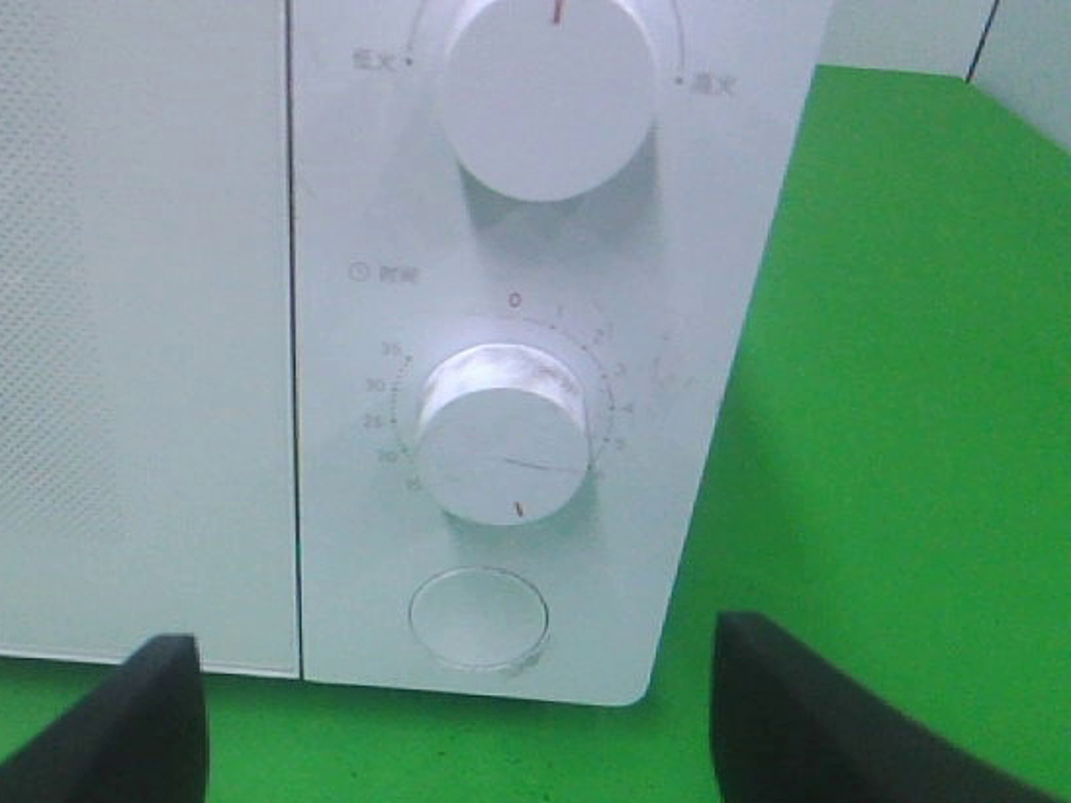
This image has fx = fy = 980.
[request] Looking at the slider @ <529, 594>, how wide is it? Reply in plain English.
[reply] I'd need a view that shows the slider, and this one doesn't.
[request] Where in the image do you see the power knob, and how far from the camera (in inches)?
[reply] <555, 89>, 6.3 inches
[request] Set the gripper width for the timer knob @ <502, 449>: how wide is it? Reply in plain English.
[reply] I'd put it at 1.4 inches.
